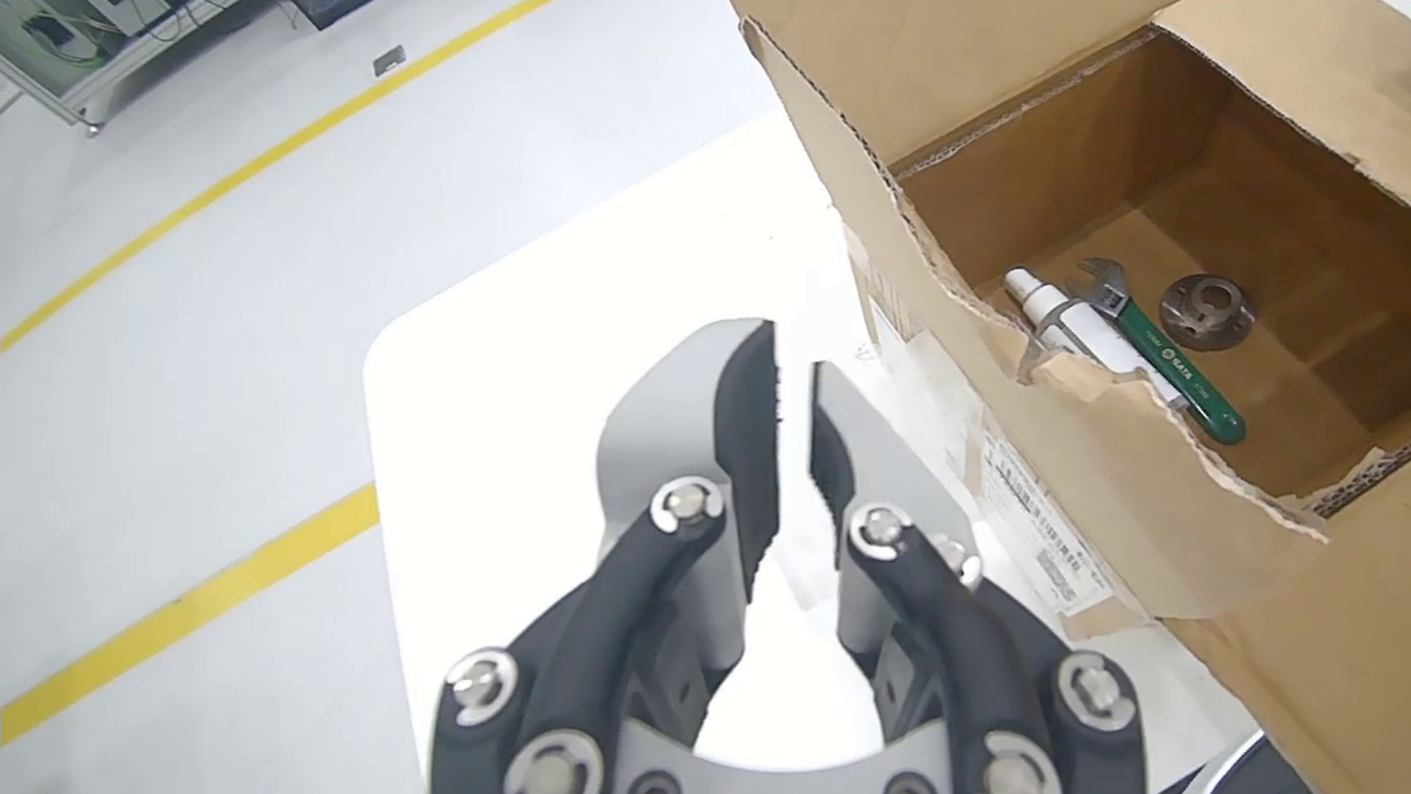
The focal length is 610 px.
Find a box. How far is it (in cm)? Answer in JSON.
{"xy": [1079, 41], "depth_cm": 32.0}
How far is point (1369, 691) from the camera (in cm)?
16.5
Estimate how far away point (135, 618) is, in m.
1.229
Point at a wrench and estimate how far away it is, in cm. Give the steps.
Pixel: (1107, 292)
Endpoints: (1079, 264), (1245, 431)
Size in the image = sqrt((1245 - 1079)**2 + (431 - 264)**2) = 235 px
Real size ~ 15.4 cm
Depth = focal length * real size / size in the image = 610 * 15.4 / 235 = 40.0 cm
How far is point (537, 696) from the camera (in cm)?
7.0
